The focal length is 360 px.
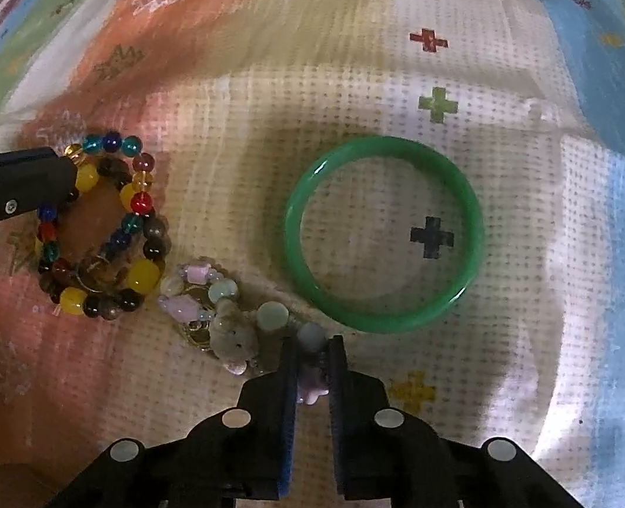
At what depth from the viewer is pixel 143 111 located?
0.496 ft

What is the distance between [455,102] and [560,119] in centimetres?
5.2

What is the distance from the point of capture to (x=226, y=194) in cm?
14.3

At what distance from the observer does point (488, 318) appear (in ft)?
0.373

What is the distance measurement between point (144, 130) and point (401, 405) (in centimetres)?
16.1

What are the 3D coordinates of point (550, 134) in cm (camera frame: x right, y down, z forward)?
(9.9, -5.1, 12.1)

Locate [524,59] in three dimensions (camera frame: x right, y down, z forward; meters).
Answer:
(0.111, -0.104, 0.147)

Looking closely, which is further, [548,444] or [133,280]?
[133,280]

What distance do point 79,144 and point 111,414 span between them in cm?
13.2

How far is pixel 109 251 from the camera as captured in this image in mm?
140

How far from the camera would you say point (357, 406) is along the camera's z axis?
8.3 cm

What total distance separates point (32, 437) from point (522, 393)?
8.41 inches

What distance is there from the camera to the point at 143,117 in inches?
5.97

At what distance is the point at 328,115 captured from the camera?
142mm

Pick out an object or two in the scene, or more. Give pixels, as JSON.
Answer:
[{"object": "green bangle", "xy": [390, 147]}, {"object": "pastel bead-and-charm bracelet", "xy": [231, 332]}, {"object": "multicoloured glass-bead bracelet", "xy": [140, 276]}]

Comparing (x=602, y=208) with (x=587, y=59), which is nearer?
(x=602, y=208)

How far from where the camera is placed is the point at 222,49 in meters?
0.164
